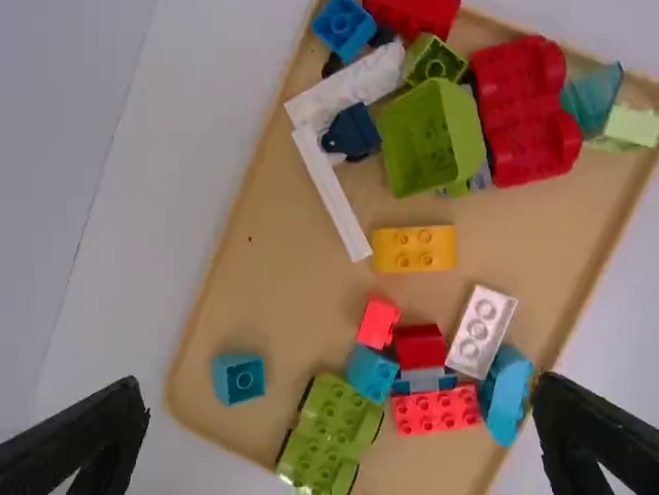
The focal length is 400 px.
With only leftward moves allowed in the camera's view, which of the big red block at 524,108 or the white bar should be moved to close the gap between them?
the big red block
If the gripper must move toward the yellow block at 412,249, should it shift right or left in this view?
right
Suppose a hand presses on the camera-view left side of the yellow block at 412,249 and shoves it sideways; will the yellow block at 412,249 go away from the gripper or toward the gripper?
away from the gripper
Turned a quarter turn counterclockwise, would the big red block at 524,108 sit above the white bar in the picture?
yes
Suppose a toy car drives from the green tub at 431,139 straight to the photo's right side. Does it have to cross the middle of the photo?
no
